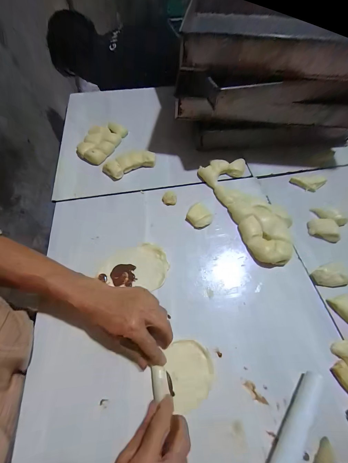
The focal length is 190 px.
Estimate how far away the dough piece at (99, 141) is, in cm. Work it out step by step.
Endpoints: (115, 123), (85, 161)
True span ~ 13.4 cm
Span in the image = sqrt((115 - 85)**2 + (161 - 123)**2) = 48 px
Distance = focal length * true span / span in the image = 190 * 13.4 / 48 = 53.0 cm
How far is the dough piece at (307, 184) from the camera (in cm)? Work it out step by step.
Endpoints: (289, 181), (326, 181)
True span ~ 9.1 cm
Span in the image = 326 - 289 = 37 px
Distance = focal length * true span / span in the image = 190 * 9.1 / 37 = 46.7 cm
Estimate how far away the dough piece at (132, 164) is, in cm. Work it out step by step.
Endpoints: (103, 173), (154, 154)
True span ~ 14.0 cm
Span in the image = sqrt((154 - 103)**2 + (173 - 154)**2) = 54 px
Distance = focal length * true span / span in the image = 190 * 14.0 / 54 = 49.3 cm
